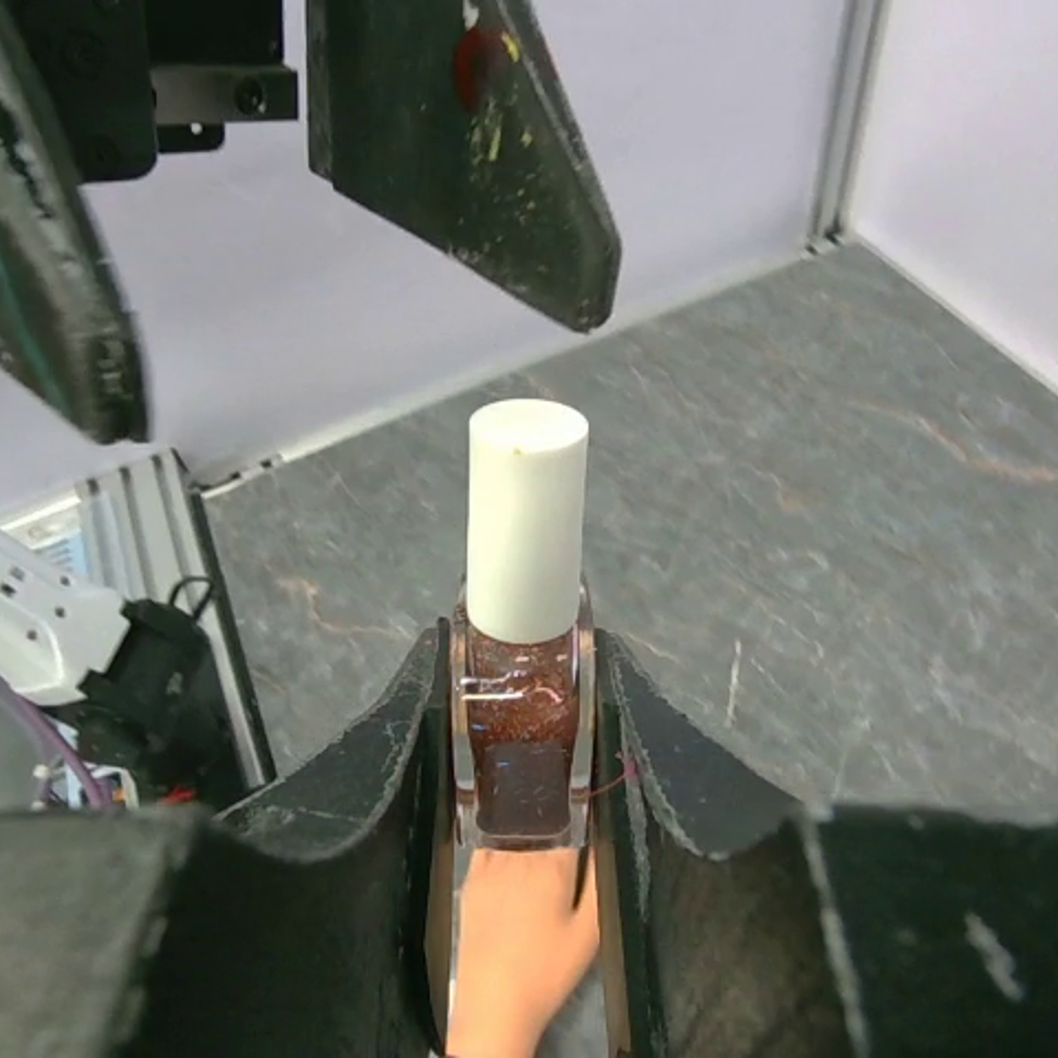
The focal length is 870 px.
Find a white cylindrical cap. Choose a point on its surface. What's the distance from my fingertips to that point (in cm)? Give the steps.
Where the fingertips would meet: pixel (529, 651), depth: about 14.9 cm
White cylindrical cap: pixel (527, 441), depth: about 10.7 cm
Forward = object depth - fingertip depth = 10.7 - 14.9 = -4.2 cm
Right of the fingertips: about 0.0 cm
Down from the fingertips: about -3.2 cm
Distance = sqrt(forward^2 + right^2 + down^2) = sqrt((-4.2)^2 + 0.0^2 + (-3.2)^2) = 5.3 cm
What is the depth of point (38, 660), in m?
0.45
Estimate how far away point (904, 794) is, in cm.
54.0
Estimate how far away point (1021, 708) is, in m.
0.57
